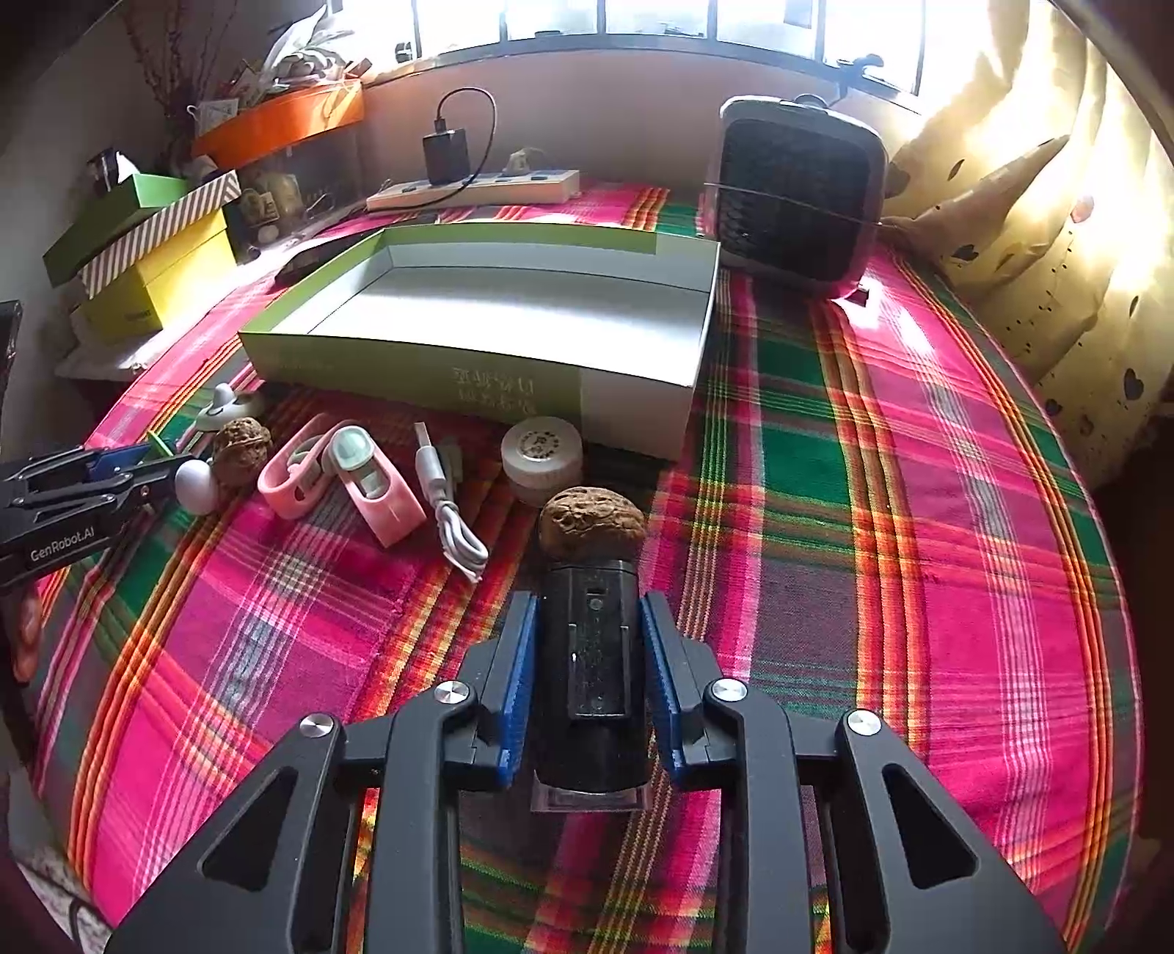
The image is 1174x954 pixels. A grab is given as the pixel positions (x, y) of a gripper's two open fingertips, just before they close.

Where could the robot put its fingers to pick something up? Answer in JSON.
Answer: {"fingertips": [[321, 514], [400, 443]]}

